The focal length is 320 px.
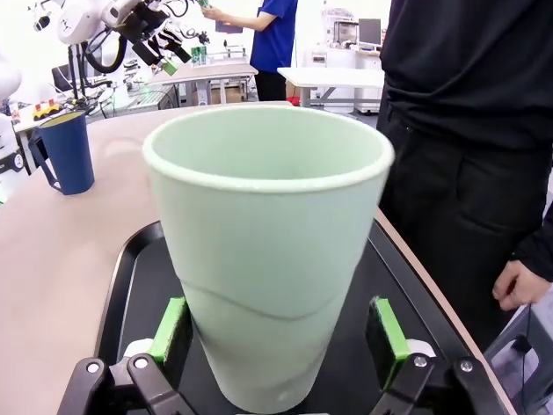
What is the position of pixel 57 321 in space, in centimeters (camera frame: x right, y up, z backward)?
(-20.0, -10.2, -22.7)

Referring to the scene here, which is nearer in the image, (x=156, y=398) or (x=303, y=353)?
(x=156, y=398)

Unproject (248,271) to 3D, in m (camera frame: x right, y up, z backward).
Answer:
(-0.007, -0.016, -0.079)

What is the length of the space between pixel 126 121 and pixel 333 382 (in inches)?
32.19

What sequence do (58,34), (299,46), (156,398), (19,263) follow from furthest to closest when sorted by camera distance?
(299,46) > (58,34) > (19,263) > (156,398)

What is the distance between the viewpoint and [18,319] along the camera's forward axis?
22.0cm

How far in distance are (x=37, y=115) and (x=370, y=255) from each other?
80.15 inches

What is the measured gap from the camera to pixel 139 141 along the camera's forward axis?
0.622m

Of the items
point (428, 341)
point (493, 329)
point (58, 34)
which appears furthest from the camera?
point (58, 34)

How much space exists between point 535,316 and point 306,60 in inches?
178.02

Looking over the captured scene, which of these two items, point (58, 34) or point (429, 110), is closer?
point (429, 110)

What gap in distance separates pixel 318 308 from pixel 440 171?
1.159ft

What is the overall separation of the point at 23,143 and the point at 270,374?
2.188m

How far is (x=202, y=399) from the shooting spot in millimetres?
177

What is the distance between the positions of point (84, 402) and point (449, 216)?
424mm

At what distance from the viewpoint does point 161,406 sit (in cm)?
6.6

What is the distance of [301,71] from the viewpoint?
1.517m

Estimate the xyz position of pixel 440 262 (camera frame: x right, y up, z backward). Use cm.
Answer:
(23.4, -7.7, -40.5)

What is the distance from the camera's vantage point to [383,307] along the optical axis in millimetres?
120

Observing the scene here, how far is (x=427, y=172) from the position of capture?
1.276 ft

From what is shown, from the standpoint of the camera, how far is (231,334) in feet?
0.333

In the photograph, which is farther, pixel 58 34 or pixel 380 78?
pixel 380 78

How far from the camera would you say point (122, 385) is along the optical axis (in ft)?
0.256
